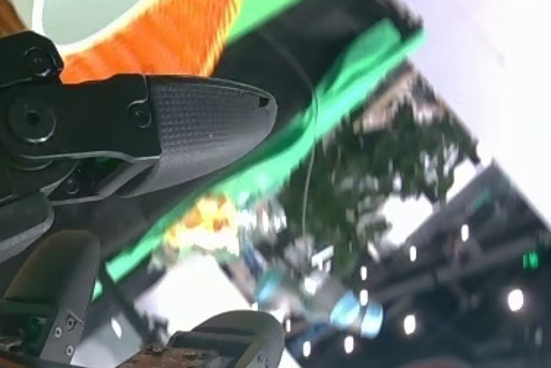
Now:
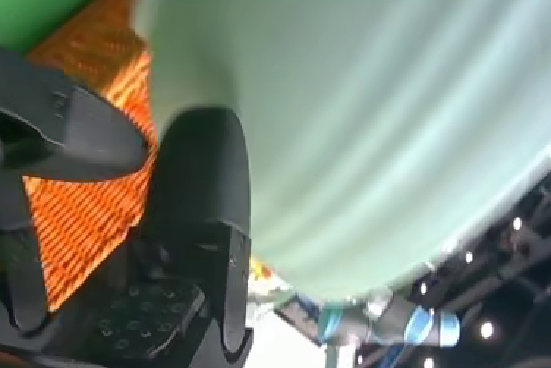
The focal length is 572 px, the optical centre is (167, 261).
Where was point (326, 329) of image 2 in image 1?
[261, 290]
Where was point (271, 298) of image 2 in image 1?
[216, 253]
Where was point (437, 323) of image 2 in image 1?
[363, 310]
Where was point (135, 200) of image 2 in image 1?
hidden
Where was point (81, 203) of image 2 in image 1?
hidden
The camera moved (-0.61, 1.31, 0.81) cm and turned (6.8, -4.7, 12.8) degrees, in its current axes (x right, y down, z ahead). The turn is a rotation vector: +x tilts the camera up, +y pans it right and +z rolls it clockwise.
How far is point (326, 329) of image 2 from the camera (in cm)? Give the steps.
Same point in image 1: (261, 290)
Lens distortion: small
With the camera's turn undone = (261, 290) rotated by (-6.8, 4.7, -12.8) degrees = (323, 332)
Shift in x = 323 - 326 = -3 px, too small to triangulate
Depth ≈ 157.8 cm
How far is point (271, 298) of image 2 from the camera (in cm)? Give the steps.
Same point in image 1: (216, 253)
Lens distortion: small
With the camera's turn undone = (216, 253) rotated by (-6.8, 4.7, -12.8) degrees = (268, 305)
Shift in y = 305 - 298 = 7 px, too small to triangulate
Depth ≈ 102.3 cm
